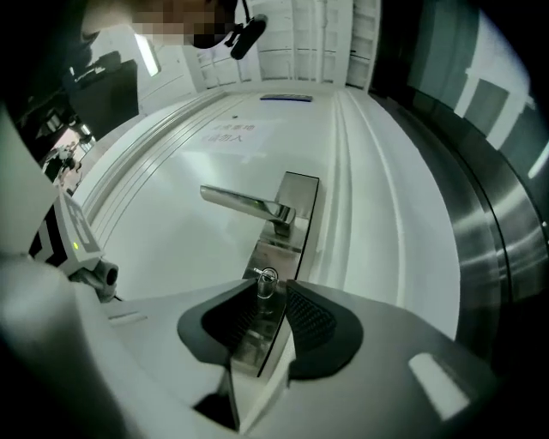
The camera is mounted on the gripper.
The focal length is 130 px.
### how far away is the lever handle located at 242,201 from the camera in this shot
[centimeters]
15.1

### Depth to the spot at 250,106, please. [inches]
21.5

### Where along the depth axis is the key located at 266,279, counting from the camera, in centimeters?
15.6

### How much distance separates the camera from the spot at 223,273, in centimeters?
17.6

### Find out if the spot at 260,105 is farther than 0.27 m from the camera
yep

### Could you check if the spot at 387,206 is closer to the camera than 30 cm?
yep

